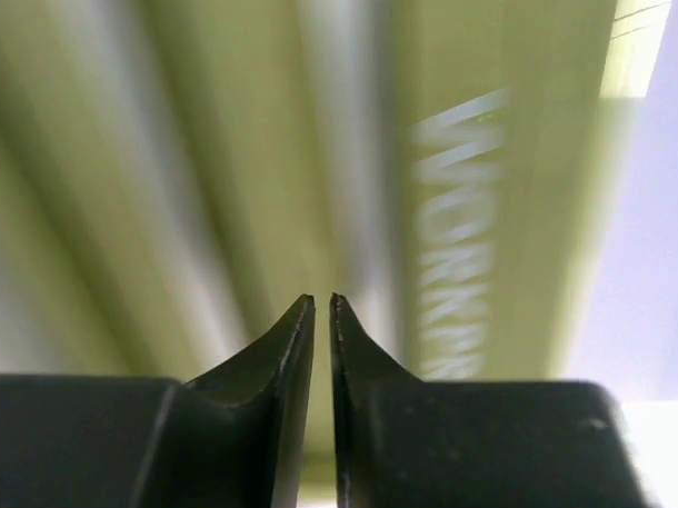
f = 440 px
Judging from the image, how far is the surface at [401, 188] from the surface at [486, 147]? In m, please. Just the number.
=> 0.026
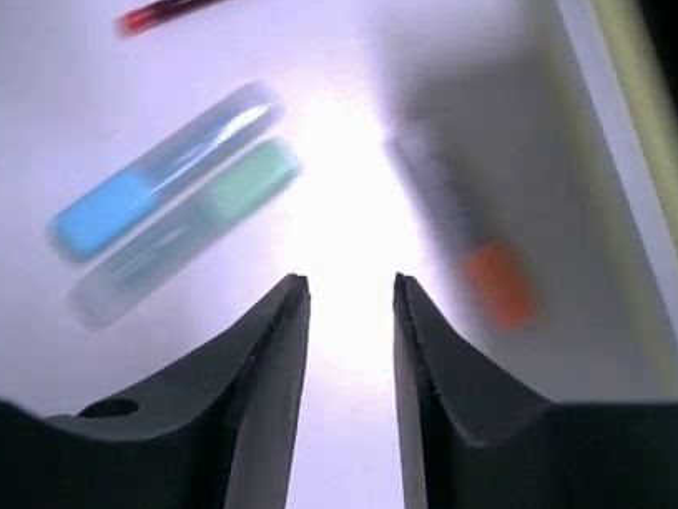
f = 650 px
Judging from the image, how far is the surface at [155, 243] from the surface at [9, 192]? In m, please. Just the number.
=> 0.070
